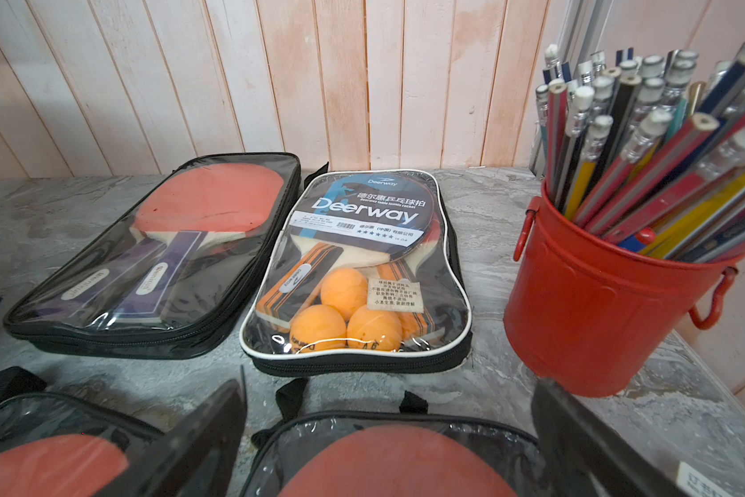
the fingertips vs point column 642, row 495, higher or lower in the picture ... higher
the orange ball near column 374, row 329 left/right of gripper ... left
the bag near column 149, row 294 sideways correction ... 0.199 m left
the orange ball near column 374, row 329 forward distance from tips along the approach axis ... 0.094 m
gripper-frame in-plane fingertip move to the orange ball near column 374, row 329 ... 0.015 m left, 0.064 m down
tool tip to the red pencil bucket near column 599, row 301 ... 0.129 m
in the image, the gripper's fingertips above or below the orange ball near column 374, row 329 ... below
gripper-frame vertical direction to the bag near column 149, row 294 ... down
